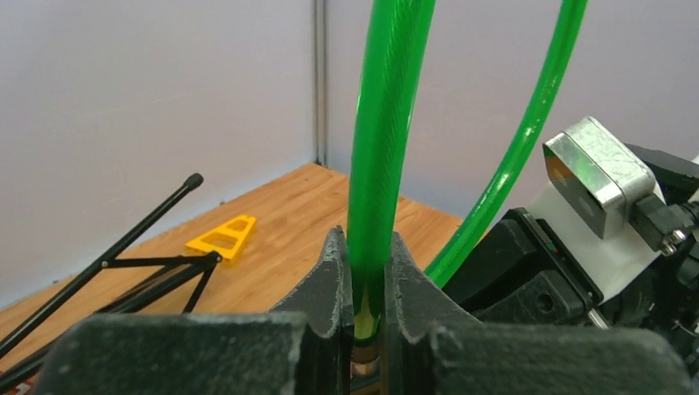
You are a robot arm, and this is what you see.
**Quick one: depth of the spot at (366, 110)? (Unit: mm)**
around 86 mm

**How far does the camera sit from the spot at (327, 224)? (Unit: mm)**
around 810 mm

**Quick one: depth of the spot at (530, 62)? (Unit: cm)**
around 68.8 cm

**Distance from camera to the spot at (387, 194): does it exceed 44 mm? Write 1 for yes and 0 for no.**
1

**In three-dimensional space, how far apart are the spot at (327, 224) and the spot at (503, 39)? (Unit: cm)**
around 47.9 cm

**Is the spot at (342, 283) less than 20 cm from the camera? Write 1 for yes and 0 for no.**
1

